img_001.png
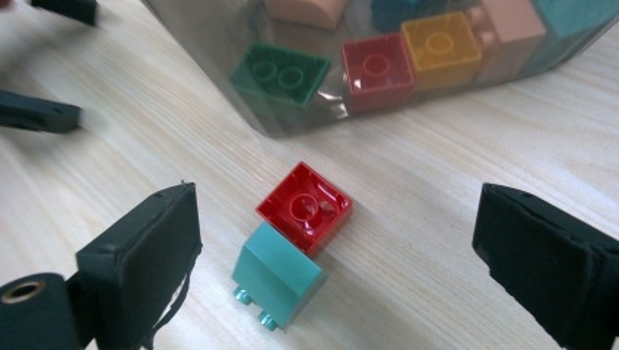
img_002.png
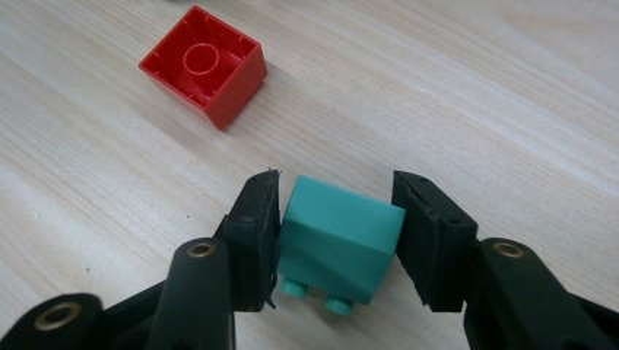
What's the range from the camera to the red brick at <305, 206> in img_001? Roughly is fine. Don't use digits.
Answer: Six inches.
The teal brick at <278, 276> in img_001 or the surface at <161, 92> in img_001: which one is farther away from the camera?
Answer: The surface at <161, 92> in img_001.
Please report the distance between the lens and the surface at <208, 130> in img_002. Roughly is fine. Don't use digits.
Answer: Five inches.
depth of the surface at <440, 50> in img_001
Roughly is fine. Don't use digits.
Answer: Five inches.
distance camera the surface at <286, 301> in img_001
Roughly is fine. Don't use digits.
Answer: Five inches.
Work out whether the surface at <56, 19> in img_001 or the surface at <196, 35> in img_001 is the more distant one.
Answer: The surface at <56, 19> in img_001.
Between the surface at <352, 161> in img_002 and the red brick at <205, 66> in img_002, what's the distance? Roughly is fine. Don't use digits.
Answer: Three inches.
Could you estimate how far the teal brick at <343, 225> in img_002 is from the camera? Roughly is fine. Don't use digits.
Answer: Three inches.
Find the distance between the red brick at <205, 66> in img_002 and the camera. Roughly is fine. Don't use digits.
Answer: Five inches.
